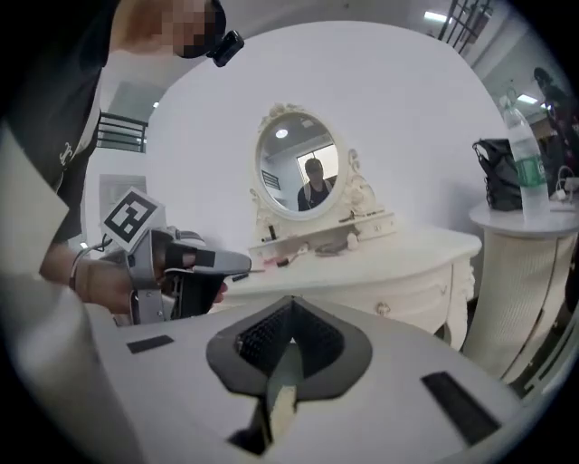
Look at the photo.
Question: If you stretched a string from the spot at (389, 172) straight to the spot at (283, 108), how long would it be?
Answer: The straight-line distance between the spot at (389, 172) and the spot at (283, 108) is 681 mm.

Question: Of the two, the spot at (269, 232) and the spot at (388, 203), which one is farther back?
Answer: Between the spot at (269, 232) and the spot at (388, 203), the object deeper in the scene is the spot at (269, 232).

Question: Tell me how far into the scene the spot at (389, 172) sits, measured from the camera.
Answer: The spot at (389, 172) is at a depth of 549 mm.

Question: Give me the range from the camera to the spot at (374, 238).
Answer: Measured from the camera, the spot at (374, 238) is 501 mm away.

